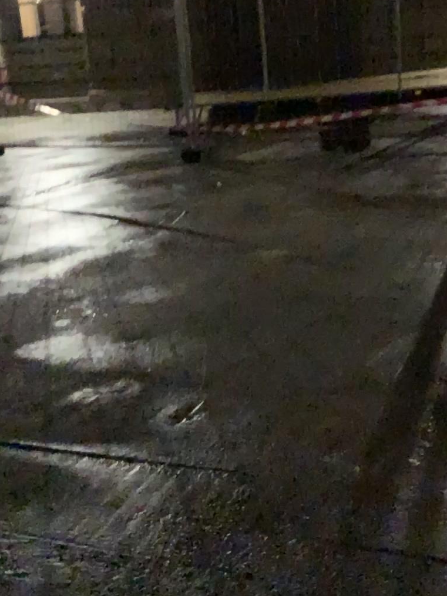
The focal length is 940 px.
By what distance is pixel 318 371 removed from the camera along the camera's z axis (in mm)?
3823

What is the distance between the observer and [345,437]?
3.23 metres

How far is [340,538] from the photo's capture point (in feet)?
8.48

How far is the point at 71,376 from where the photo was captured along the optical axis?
12.9ft

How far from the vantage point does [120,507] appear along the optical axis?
2.84 m

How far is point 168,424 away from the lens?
340 centimetres

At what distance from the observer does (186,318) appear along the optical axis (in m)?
4.62

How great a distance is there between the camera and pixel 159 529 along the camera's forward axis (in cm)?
270
